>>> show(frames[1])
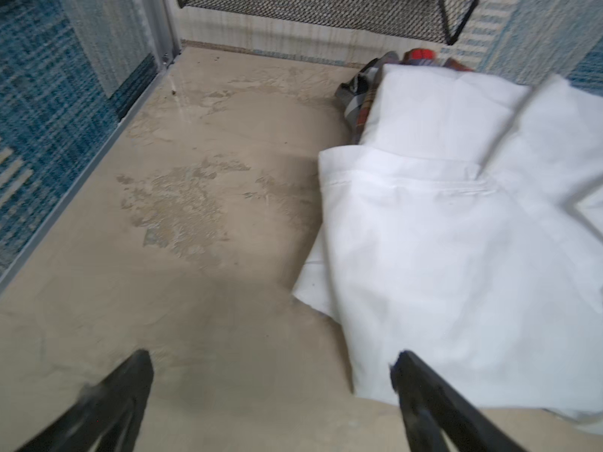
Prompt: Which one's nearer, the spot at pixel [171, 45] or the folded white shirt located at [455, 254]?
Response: folded white shirt located at [455, 254]

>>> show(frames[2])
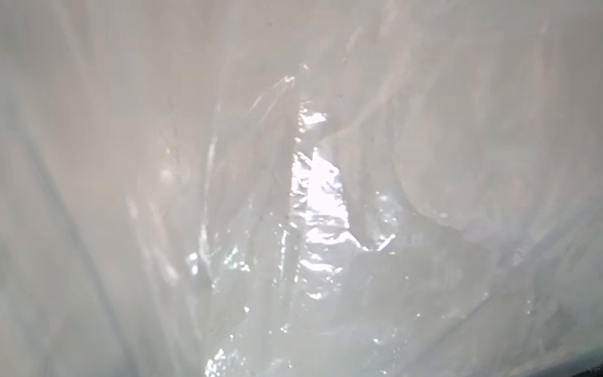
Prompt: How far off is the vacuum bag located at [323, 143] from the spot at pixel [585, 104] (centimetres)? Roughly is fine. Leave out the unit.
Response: 17

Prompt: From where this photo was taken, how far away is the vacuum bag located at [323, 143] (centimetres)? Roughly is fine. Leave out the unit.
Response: 21

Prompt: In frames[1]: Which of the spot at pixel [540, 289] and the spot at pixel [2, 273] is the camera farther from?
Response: spot at pixel [2, 273]

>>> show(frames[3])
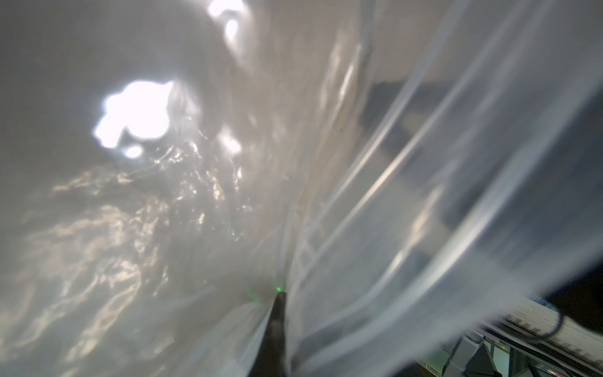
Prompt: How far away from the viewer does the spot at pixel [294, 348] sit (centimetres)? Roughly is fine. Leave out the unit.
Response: 7

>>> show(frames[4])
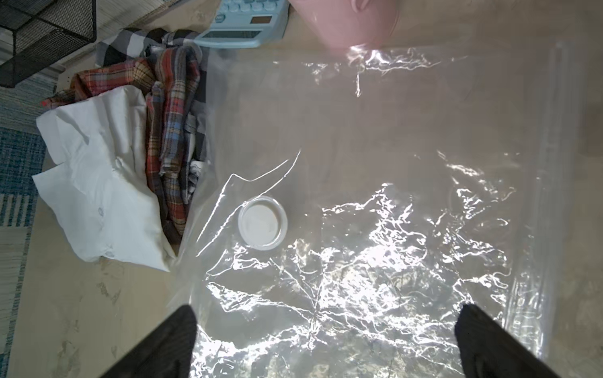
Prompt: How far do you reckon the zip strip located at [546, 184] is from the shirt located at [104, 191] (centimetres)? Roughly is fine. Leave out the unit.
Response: 48

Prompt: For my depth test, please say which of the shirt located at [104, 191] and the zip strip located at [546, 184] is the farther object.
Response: shirt

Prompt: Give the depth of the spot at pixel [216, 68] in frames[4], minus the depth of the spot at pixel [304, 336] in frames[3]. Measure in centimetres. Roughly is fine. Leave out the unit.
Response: 33

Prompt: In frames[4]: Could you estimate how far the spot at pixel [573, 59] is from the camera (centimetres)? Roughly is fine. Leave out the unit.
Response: 19

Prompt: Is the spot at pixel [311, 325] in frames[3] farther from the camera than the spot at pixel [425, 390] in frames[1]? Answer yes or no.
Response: Yes

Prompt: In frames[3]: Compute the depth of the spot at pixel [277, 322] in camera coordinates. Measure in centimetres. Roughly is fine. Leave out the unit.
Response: 7

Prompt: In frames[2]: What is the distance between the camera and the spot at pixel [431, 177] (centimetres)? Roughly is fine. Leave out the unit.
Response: 26

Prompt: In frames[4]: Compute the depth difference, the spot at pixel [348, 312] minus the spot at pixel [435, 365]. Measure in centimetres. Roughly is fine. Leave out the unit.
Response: 4

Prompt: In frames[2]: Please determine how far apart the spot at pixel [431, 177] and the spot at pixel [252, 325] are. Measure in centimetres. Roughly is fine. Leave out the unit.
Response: 11

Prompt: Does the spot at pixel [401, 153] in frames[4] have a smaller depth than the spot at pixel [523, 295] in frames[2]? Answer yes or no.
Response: Yes

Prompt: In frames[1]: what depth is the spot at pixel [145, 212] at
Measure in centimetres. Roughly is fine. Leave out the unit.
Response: 23

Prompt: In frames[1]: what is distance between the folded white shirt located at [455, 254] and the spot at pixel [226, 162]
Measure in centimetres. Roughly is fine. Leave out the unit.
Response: 22

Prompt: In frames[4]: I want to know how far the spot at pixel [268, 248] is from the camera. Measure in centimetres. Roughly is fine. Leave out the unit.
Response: 30

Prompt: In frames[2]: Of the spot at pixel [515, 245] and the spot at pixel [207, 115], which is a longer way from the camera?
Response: spot at pixel [515, 245]

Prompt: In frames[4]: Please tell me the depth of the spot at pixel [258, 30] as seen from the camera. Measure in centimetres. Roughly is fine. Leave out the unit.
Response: 33

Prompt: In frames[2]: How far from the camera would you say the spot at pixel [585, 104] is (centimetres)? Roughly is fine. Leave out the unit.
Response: 31

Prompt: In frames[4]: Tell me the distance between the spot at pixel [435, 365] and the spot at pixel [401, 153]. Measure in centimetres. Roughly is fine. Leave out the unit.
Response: 17

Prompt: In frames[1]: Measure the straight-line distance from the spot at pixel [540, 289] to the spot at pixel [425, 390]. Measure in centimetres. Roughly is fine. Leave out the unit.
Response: 13

